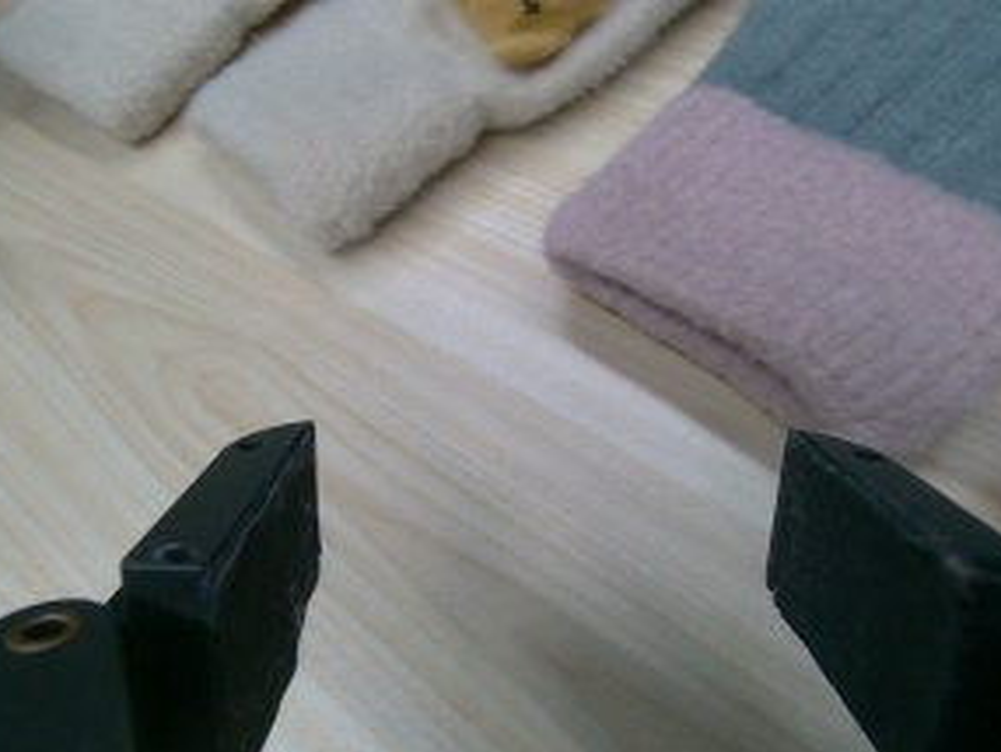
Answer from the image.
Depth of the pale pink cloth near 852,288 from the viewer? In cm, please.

Close to 12.8 centimeters.

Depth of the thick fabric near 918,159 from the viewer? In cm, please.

Close to 14.0 centimeters.

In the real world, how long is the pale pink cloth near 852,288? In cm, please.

close to 7.9 centimeters

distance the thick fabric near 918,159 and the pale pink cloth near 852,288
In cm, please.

roughly 3.5 centimeters

